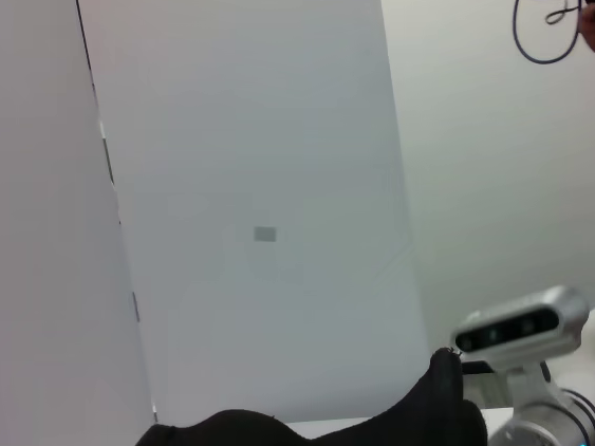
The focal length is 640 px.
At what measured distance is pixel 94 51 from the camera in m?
0.885

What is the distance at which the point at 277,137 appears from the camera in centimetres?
88.3

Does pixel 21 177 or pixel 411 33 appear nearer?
pixel 21 177

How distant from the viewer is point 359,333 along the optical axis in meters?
0.906

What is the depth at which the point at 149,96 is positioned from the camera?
0.888m

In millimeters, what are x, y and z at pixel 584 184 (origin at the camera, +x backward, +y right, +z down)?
(-2071, 915, -123)

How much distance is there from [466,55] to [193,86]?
1.386m

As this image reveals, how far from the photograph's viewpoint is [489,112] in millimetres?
2064

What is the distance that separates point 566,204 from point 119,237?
1625 millimetres

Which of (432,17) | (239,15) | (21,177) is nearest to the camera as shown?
(21,177)

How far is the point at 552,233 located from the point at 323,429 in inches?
58.36

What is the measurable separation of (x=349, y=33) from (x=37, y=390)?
57.6cm

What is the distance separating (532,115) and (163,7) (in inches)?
58.98

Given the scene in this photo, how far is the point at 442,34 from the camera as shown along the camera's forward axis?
6.701 ft

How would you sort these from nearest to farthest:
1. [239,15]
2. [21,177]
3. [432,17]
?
[21,177]
[239,15]
[432,17]

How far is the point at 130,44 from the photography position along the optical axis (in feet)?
2.894

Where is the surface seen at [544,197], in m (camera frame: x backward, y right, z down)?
(-2.086, 0.794, -0.083)

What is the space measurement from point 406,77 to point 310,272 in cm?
132.6

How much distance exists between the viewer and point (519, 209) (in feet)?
6.885

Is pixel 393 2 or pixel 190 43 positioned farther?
pixel 393 2

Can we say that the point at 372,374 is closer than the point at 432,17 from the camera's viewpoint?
Yes

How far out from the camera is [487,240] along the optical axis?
212.1 centimetres

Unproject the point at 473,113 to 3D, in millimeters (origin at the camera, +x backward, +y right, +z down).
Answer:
(-2068, 563, -350)
